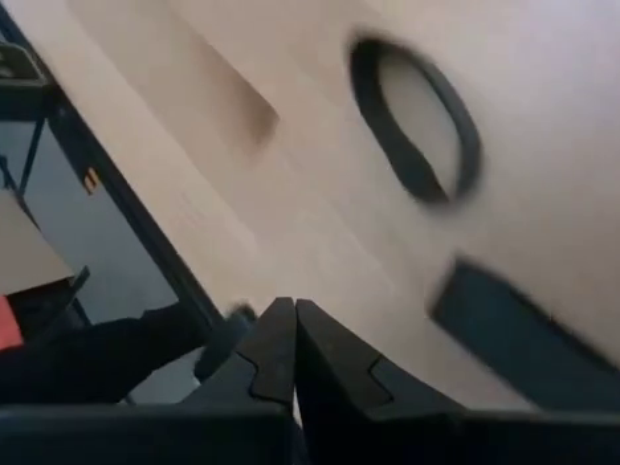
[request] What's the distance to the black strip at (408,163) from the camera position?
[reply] 13.9 cm.
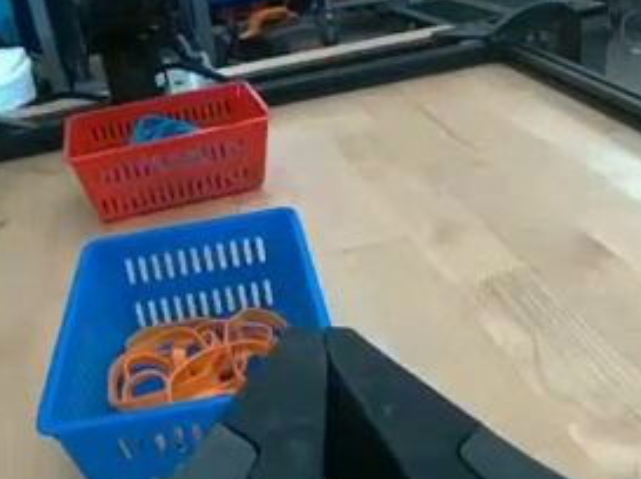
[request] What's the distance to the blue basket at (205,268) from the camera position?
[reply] 40.9 cm.
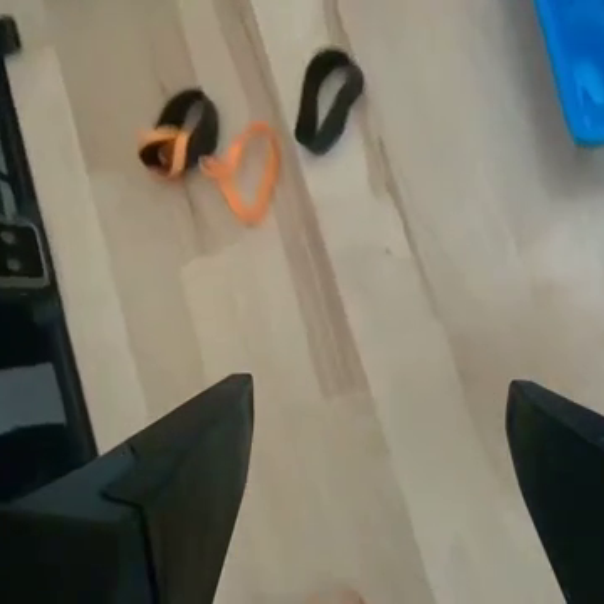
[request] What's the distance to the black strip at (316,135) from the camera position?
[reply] 28.9 cm.
